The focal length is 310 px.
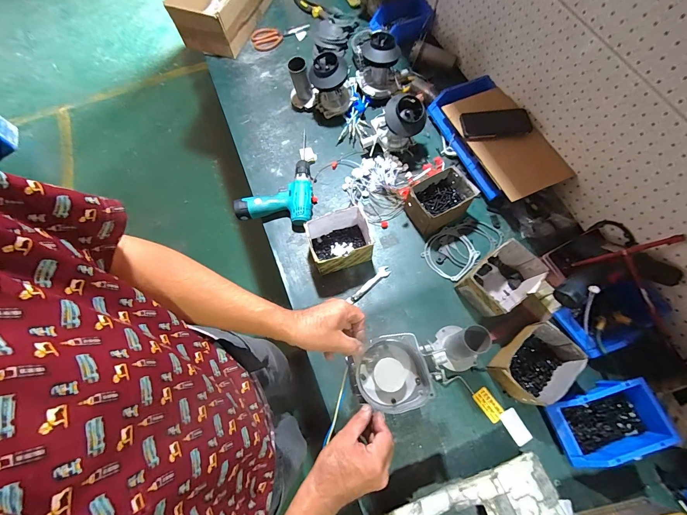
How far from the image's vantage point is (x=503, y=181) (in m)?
0.755

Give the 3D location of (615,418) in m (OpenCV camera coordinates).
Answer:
(0.545, 0.321, 0.618)

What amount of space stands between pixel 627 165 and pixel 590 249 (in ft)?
0.608

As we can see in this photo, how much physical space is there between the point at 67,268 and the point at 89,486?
0.491 ft

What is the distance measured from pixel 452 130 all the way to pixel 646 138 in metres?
0.404

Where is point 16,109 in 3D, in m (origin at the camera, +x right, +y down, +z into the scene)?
(-2.020, -0.911, 1.908)

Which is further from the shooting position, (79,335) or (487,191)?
(487,191)

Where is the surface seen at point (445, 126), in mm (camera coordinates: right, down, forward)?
(292, -375, 882)

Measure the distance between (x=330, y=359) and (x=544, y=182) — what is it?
65.0cm

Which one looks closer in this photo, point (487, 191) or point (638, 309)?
point (638, 309)

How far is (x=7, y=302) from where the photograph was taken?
7.11 inches

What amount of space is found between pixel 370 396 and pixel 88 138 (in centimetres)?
218.9

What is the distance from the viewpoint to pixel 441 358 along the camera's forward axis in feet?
1.753

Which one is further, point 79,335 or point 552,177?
point 552,177

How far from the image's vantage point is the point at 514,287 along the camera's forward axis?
730 mm

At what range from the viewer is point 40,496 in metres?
0.151

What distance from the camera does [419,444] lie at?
25.08 inches

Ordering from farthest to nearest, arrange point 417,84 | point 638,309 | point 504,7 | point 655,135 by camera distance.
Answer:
point 417,84
point 504,7
point 638,309
point 655,135

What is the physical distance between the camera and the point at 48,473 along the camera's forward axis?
159mm

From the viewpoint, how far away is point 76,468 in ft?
0.556

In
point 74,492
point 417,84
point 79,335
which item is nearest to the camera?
point 74,492

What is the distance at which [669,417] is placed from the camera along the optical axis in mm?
565

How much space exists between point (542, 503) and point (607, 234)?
57.8cm
